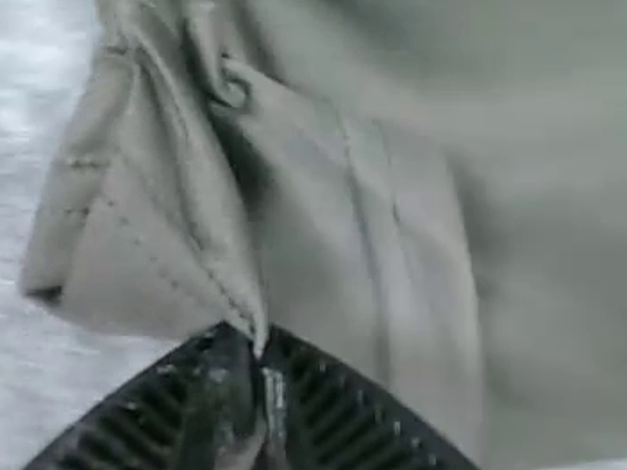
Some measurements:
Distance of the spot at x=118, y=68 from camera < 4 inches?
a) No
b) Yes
a
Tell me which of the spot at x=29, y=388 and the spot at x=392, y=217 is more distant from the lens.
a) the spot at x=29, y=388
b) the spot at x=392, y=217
a
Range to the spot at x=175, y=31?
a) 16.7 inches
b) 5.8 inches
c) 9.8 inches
b
